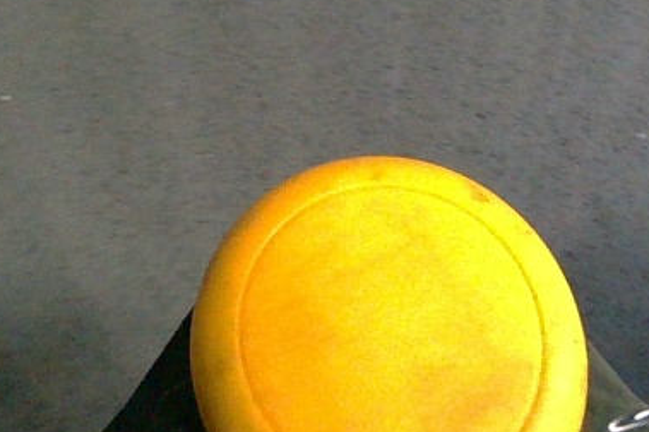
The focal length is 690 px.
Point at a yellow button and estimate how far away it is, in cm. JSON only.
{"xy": [391, 360], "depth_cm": 6.5}
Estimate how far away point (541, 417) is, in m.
0.063
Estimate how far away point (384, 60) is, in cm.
42.7
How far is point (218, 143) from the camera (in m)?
0.385
